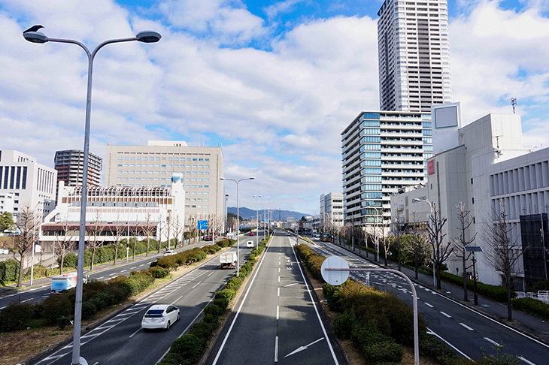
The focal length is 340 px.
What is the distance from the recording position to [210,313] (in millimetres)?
21516

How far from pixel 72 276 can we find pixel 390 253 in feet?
153

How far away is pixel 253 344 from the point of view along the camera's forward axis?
18844 millimetres

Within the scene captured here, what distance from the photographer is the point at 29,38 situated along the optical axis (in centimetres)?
1105

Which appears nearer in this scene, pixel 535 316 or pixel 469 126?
pixel 535 316

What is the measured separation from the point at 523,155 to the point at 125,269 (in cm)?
5043

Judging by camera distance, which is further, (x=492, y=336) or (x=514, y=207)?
(x=514, y=207)

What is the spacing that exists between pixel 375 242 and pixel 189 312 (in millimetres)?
42722

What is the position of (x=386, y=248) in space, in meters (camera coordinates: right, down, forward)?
(19.46, 11.47, 59.88)

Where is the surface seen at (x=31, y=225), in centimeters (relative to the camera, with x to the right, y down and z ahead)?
(-2689, 479, 3809)

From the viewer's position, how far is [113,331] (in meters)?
20.8

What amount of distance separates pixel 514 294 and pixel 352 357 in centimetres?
2289

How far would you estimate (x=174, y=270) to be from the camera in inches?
1781

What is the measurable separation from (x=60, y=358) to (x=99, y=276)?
28.3 m

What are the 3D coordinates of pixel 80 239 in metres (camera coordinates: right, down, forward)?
(-6.68, 1.98, 11.85)

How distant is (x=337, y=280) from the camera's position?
1148cm

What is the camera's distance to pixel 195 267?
4975cm

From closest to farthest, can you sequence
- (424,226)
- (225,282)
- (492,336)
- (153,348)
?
(153,348) → (492,336) → (225,282) → (424,226)

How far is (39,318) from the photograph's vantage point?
875 inches

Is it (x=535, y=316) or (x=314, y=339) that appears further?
(x=535, y=316)

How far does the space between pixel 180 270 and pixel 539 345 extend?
3857cm

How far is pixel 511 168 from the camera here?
1489 inches

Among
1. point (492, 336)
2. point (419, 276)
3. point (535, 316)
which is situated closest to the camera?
point (492, 336)
